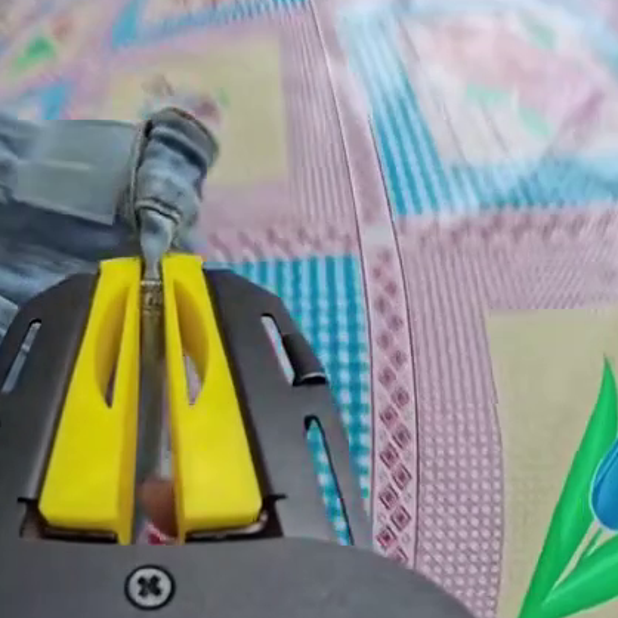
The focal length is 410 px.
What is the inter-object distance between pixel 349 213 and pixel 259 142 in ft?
0.267

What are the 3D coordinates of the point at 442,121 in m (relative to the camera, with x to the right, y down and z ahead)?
(0.088, -0.109, 0.241)

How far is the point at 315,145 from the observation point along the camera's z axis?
245 millimetres

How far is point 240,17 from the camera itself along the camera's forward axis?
1.085 feet

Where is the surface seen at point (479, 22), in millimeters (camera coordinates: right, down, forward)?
(155, -214, 281)

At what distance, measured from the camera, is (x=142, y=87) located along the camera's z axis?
0.303 metres

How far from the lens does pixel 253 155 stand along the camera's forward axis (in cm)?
24.8

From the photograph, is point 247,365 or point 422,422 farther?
point 422,422

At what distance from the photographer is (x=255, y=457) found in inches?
2.82

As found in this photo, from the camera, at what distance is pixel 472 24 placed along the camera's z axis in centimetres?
28.1

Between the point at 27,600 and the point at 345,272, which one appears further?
the point at 345,272

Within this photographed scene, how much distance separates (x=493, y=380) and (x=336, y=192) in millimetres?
125

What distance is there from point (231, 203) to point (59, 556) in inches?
8.43

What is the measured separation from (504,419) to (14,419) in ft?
0.576

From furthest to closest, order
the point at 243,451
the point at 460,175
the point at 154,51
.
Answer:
the point at 154,51, the point at 460,175, the point at 243,451

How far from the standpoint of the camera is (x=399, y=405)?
17.8cm

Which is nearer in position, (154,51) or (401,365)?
(401,365)

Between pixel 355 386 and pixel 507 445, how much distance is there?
70mm

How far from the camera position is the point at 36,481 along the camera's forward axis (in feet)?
0.178

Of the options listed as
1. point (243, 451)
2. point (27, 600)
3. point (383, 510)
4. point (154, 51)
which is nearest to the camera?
point (27, 600)

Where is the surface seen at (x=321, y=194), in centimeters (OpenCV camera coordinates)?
(0.9, -6.3, 23.0)

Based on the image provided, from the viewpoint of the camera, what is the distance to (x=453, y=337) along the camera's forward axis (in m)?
0.187

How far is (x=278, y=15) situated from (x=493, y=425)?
357 mm
